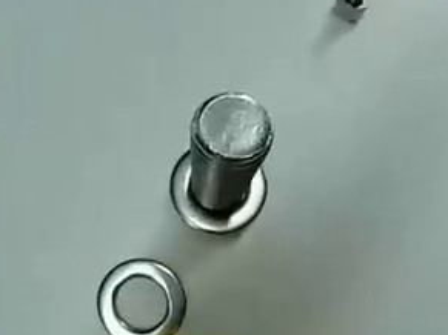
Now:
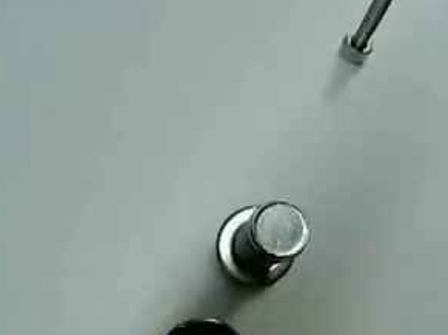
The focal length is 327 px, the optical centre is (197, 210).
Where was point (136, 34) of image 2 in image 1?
out of view
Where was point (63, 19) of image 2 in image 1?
out of view
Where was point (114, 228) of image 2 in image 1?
[67, 163]
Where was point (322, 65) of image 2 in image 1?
[314, 21]
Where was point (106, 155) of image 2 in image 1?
[72, 90]
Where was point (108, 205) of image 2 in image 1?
[65, 139]
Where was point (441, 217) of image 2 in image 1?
[439, 190]
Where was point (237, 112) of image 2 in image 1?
[216, 55]
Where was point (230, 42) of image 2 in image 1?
out of view
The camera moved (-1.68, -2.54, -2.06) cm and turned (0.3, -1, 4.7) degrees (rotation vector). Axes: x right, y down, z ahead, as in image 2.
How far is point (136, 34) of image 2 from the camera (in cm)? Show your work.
Same point in image 1: out of view, so can't triangulate
Depth: about 19.3 cm
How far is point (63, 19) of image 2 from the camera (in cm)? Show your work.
Same point in image 1: out of view, so can't triangulate
Depth: about 20.0 cm
